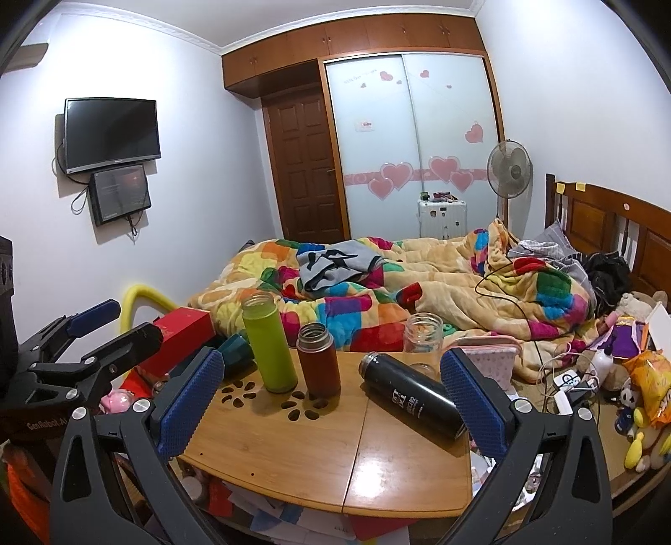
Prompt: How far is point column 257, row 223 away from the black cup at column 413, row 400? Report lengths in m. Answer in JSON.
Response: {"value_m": 2.76}

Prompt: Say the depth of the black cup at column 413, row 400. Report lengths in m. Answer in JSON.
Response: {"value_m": 0.33}

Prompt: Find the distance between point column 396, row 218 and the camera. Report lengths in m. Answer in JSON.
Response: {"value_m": 2.27}

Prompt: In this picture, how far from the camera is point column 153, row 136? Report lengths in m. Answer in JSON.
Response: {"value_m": 1.20}

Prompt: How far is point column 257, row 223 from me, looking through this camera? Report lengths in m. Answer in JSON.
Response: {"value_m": 2.80}

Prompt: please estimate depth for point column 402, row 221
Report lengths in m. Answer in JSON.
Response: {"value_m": 2.27}

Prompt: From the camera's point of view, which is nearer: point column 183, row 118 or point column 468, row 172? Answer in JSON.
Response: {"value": "point column 183, row 118"}

